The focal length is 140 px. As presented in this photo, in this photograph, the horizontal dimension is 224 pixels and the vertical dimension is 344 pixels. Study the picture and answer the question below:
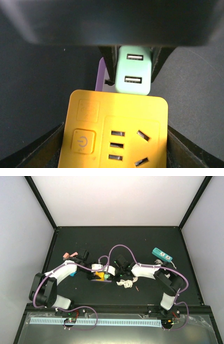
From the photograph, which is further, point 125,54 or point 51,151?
point 125,54

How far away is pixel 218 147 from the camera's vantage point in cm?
15.4

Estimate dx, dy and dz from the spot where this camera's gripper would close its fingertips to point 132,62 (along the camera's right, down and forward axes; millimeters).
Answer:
(14, -50, 7)

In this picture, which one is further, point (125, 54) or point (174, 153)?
point (125, 54)

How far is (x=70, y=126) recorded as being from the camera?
7.9cm

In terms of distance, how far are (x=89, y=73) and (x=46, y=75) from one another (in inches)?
2.30

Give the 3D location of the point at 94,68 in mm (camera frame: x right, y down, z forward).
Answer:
(-23, -22, 182)

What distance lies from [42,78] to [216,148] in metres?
0.227

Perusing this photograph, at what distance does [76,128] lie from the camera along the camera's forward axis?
0.078m

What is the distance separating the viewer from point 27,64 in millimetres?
187

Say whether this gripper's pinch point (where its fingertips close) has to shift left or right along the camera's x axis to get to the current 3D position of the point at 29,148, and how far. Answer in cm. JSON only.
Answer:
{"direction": "left", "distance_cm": 4.0}

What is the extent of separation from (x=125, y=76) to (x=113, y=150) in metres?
0.050

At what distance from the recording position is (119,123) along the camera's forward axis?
77 mm

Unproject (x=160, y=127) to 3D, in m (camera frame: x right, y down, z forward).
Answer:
(0.027, 0.023, 0.075)

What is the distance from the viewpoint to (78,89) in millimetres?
176

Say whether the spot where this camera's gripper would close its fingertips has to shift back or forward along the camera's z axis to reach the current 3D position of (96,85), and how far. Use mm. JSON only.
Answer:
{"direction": "forward", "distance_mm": 54}

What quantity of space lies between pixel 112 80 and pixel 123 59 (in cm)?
2.4

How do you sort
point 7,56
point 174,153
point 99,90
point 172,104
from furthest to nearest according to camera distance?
1. point 7,56
2. point 172,104
3. point 99,90
4. point 174,153

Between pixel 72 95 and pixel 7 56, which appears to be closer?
pixel 72 95

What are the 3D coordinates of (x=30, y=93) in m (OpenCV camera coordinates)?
(-0.106, 0.011, 0.177)

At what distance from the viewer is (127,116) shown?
7.8 centimetres

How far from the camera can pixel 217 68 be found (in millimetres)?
175

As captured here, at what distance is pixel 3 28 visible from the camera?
7.93 inches

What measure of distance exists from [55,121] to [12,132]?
0.182 feet

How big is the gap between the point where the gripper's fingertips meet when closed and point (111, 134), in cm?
1.9

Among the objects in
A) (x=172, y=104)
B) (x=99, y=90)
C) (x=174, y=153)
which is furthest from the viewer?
(x=172, y=104)
